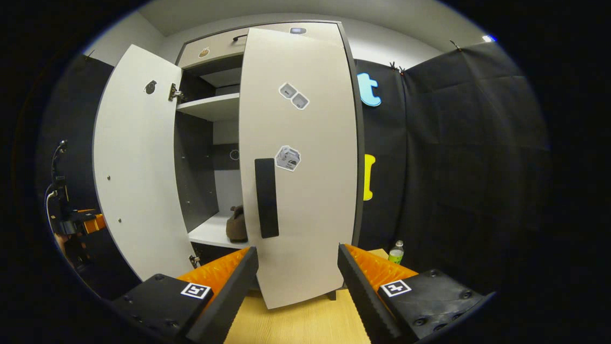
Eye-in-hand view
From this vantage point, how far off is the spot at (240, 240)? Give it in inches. ~17.6 inches
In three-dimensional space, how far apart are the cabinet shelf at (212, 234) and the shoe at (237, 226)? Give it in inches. ~5.4 inches
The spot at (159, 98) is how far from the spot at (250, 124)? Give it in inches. ~11.3 inches
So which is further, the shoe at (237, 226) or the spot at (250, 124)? the shoe at (237, 226)
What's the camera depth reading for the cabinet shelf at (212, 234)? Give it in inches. ~18.3 inches
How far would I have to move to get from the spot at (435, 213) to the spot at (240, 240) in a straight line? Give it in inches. ~41.7 inches
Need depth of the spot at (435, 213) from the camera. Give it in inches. ~31.9 inches
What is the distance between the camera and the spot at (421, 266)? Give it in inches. ~32.0 inches
